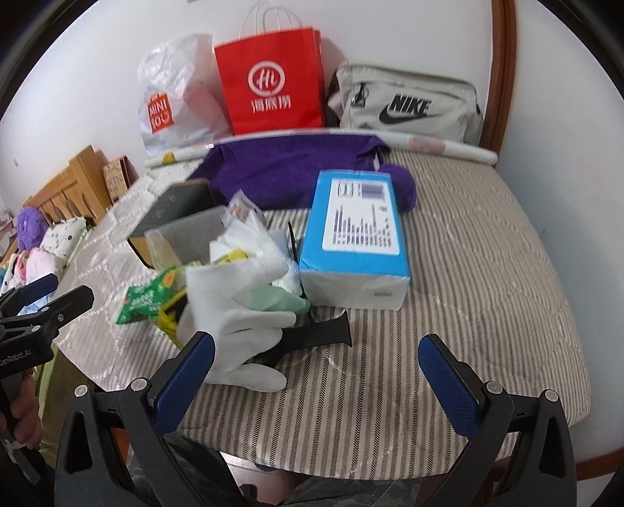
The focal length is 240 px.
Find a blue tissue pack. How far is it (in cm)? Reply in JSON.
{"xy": [354, 256], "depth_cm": 18.8}
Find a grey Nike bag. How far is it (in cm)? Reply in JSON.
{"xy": [375, 97], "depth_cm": 40.7}
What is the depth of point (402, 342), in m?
0.20
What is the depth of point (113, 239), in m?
0.34
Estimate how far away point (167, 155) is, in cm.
48.2
